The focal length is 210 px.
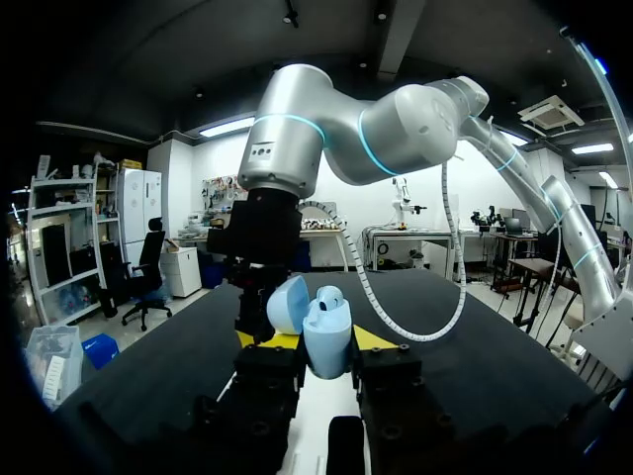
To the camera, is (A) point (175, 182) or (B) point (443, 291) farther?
(A) point (175, 182)

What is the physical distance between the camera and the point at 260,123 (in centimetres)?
19.7

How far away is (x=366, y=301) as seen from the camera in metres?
0.459

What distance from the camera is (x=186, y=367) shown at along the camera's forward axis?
209mm

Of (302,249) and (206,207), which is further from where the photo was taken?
(206,207)

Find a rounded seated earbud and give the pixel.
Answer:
(332,296)

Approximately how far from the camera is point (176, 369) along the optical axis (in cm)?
19.9

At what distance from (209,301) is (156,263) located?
6.386ft

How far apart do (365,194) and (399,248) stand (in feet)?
3.157

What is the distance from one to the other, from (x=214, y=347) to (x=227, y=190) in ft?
11.210

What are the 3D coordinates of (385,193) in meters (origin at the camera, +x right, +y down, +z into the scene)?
(0.816, -0.838, 3.004)

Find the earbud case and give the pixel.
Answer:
(326, 341)

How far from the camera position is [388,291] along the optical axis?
0.512m

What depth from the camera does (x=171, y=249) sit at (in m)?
2.111

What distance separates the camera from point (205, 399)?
121 mm

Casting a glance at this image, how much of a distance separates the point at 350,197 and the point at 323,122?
9.564 ft

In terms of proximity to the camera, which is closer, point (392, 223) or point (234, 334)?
point (234, 334)

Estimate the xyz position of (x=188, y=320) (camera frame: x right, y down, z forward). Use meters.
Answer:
(-0.300, 0.150, 0.346)

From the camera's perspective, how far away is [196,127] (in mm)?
2528
